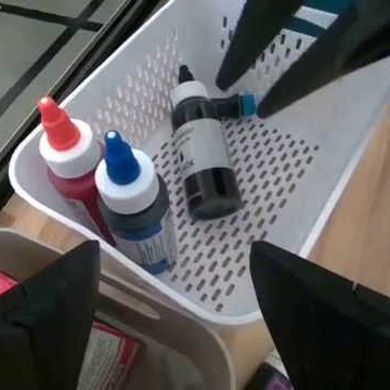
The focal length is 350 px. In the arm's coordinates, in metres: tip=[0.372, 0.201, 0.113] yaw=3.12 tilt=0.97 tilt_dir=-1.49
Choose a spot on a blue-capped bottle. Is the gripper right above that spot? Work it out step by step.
Blue-capped bottle: pixel (132, 201)
Spot straight below the gripper: (185, 298)
Offset right in the picture: about -0.019 m
Offset up in the picture: about 0.038 m
Picture right, in the arm's axes = (cos(yaw), sin(yaw)) = (cos(3.12), sin(3.12)) = (-1.000, 0.022)
Picture up, in the arm's axes = (-sin(yaw), cos(yaw)) = (-0.022, -1.000)
Move = offset right * picture right + offset up * picture up = -0.019 * (-1.000, 0.022) + 0.038 * (-0.022, -1.000) = (0.018, -0.038) m
New position = tip + move = (0.372, 0.201) + (0.018, -0.038) = (0.390, 0.163) m
Length of the move = sqrt(0.018^2 + (-0.038)^2) = 0.042 m
Lined up (within 0.02 m)? 0.042 >= 0.02, so no
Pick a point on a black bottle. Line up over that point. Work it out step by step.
Black bottle: pixel (204, 145)
Spot straight below the gripper: (185, 298)
Offset right in the picture: about 0.017 m
Offset up in the picture: about 0.119 m
Picture right, in the arm's axes = (cos(yaw), sin(yaw)) = (cos(3.12), sin(3.12)) = (-1.000, 0.022)
Picture up, in the arm's axes = (-sin(yaw), cos(yaw)) = (-0.022, -1.000)
Move = offset right * picture right + offset up * picture up = 0.017 * (-1.000, 0.022) + 0.119 * (-0.022, -1.000) = (-0.020, -0.119) m
New position = tip + move = (0.372, 0.201) + (-0.020, -0.119) = (0.352, 0.082) m
Length of the move = sqrt((-0.020)^2 + (-0.119)^2) = 0.121 m
Already lined up (within 0.02 m)? 0.121 >= 0.02, so no
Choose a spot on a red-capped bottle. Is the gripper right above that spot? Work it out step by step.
Red-capped bottle: pixel (62, 152)
Spot straight below the gripper: (185, 298)
Offset right in the picture: about -0.050 m
Offset up in the picture: about 0.062 m
Picture right, in the arm's axes = (cos(yaw), sin(yaw)) = (cos(3.12), sin(3.12)) = (-1.000, 0.022)
Picture up, in the arm's axes = (-sin(yaw), cos(yaw)) = (-0.022, -1.000)
Move = offset right * picture right + offset up * picture up = -0.050 * (-1.000, 0.022) + 0.062 * (-0.022, -1.000) = (0.049, -0.063) m
New position = tip + move = (0.372, 0.201) + (0.049, -0.063) = (0.421, 0.138) m
Length of the move = sqrt(0.049^2 + (-0.063)^2) = 0.080 m
Lined up (within 0.02 m)? 0.080 >= 0.02, so no
